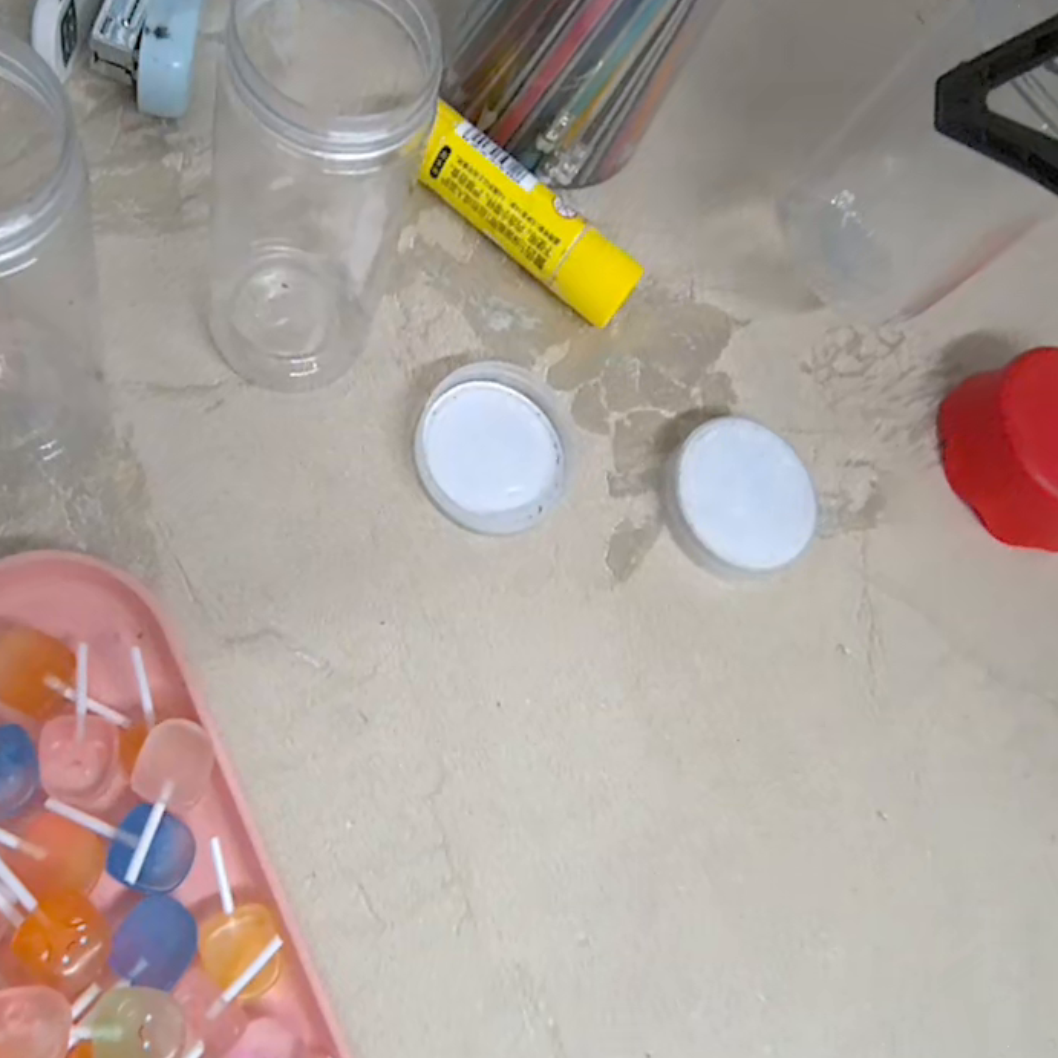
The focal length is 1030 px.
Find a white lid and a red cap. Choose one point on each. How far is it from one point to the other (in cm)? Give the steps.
White lid: at (740, 480), depth ~ 35.6 cm
Red cap: at (1046, 455), depth ~ 37.5 cm
Offset in the image plane ~ 11.8 cm
Depth offset = 37.5 - 35.6 = 1.9 cm
Straight-line distance = sqrt(offset in the image plane**2 + depth offset**2) = sqrt(11.8**2 + 1.9**2) = 12.0 cm
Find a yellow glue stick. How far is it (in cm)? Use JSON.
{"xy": [475, 173], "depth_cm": 35.4}
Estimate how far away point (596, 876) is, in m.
0.31
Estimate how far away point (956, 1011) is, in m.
0.33
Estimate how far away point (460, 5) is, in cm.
40.3
